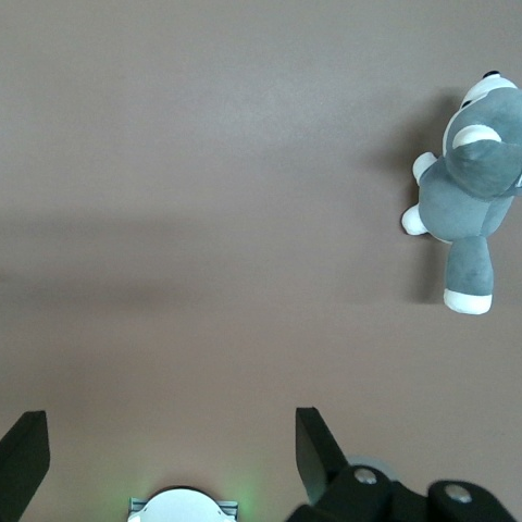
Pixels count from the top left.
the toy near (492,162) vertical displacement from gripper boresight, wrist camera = Up 0.13 m.
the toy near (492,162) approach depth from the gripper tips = 0.27 m.
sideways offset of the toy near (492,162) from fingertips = Right 0.31 m.
